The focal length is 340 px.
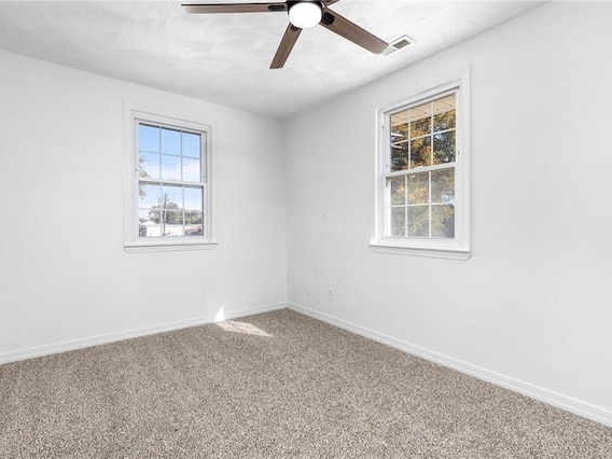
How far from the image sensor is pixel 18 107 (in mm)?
2887

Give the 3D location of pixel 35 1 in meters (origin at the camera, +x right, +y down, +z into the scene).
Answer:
(-1.76, -1.48, 2.20)

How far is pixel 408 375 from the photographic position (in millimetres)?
2617

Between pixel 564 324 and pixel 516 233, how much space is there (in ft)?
2.10

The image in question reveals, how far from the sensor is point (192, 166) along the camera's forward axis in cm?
402

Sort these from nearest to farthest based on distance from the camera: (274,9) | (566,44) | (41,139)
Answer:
(274,9), (566,44), (41,139)

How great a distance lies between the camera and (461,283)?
8.93 feet

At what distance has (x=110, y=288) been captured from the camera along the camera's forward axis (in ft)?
11.0

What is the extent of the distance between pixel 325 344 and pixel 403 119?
2.29 m

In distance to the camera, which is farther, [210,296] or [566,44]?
[210,296]

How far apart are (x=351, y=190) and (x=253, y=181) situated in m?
1.40

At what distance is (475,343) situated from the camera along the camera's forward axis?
2630mm

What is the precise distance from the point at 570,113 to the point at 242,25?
2237mm

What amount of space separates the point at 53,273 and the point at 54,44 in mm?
1916

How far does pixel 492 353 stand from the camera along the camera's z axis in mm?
2525

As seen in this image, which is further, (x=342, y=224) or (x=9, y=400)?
(x=342, y=224)

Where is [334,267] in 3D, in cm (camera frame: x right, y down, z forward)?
(33, 44, 396)

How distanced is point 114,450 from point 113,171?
8.33 feet

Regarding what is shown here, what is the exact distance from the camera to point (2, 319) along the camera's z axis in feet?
9.26

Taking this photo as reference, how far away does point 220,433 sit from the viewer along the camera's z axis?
6.17ft

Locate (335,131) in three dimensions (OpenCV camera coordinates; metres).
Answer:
(0.34, -1.11, 3.90)

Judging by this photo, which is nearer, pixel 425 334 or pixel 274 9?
pixel 274 9

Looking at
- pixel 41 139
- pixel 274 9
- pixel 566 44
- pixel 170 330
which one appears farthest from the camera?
pixel 170 330
